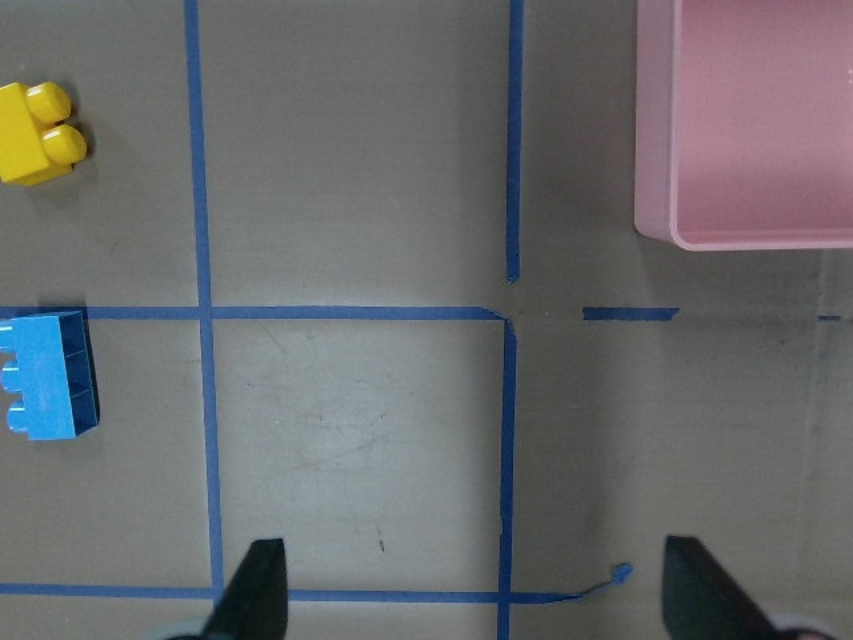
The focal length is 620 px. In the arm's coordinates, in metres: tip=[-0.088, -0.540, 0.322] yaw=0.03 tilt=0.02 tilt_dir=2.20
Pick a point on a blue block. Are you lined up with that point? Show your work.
Blue block: pixel (48, 372)
Going straight down, the gripper lands at: (454, 355)
Error right in the image ≈ -0.302 m
Error up in the image ≈ -0.003 m
Image right, in the arm's axes = (cos(yaw), sin(yaw)) = (cos(0.03), sin(0.03)) = (1.000, 0.030)
Image up, in the arm's axes = (-sin(yaw), cos(yaw)) = (-0.030, 1.000)
Move = error right × image right + error up × image up = -0.302 × (1.000, 0.030) + (-0.003) × (-0.030, 1.000) = (-0.302, -0.012) m
Goal = tip + move = (-0.088, -0.540) + (-0.302, -0.012) = (-0.390, -0.552) m
Distance to move = √((-0.302)² + (-0.012)²) = 0.302 m
Lined up (within 0.02 m)? 0.302 ≥ 0.02, so no
